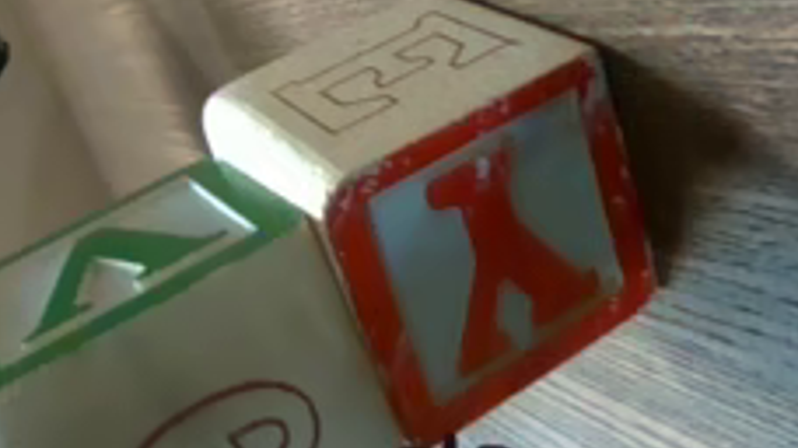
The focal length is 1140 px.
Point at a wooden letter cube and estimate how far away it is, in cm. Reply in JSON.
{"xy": [425, 131], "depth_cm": 9.7}
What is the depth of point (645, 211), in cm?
11.0
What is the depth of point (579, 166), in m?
0.10
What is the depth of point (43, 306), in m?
0.10
